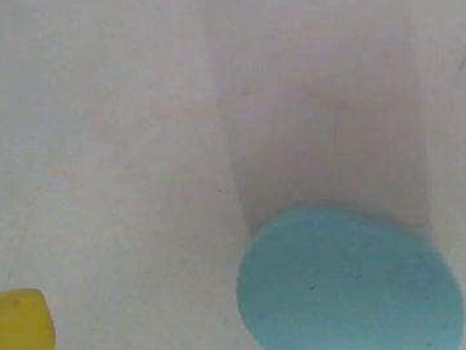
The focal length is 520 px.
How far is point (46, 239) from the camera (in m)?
0.158
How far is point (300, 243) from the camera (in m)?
0.132
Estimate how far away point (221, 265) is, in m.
0.156
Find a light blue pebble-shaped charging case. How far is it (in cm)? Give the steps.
Location: (349, 297)
Edge pixels: (243, 262), (461, 335)
Size in the image = √((461 − 243)² + (335 − 262)²) = 230 px
Real size ≈ 5.9 cm
Depth = focal length × real size / size in the image = 520 × 5.9 / 230 = 13.3 cm
